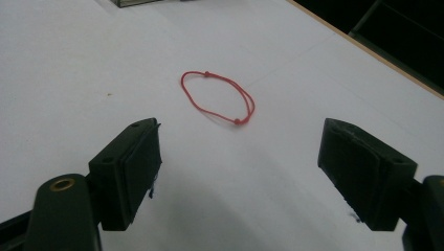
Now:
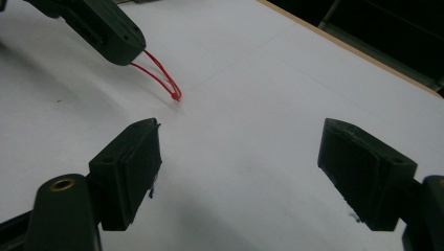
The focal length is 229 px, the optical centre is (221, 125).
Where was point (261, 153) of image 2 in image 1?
[304, 168]
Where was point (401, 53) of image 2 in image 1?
[434, 72]
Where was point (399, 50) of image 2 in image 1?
[432, 69]
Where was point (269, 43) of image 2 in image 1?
[309, 52]
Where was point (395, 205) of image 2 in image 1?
on the gripper
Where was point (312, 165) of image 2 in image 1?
hidden
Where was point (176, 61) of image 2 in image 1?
[219, 63]
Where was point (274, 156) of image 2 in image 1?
[318, 173]
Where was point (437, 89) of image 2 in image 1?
out of view
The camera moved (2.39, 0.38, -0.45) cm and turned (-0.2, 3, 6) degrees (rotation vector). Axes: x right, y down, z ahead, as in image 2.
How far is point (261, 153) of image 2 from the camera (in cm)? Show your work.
Match in image 1: (304, 168)
Lens distortion: small
Corrected for the turn = (304, 168) rotated by (0.2, -3, -6) degrees = (295, 158)
Shift in x = 295 − 261 = 34 px
Pixels from centre = 295 − 221 = 74 px
Depth = (focal length × move right − pixels from centre × move ahead) / shift = (229 × 2.39 − 74 × (-0.45)) / 34 = (547.31 − (-33.3)) / 34 = 580.61 / 34 = 17.1 cm
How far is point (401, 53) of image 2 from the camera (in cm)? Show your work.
Match in image 1: (434, 72)
Lens distortion: small
Corrected for the turn = (434, 72) rotated by (0.2, -3, -6) degrees = (407, 53)
Shift in x = 407 − 401 = 6 px, too small to triangulate
Depth by eye ≈ 134.8 cm
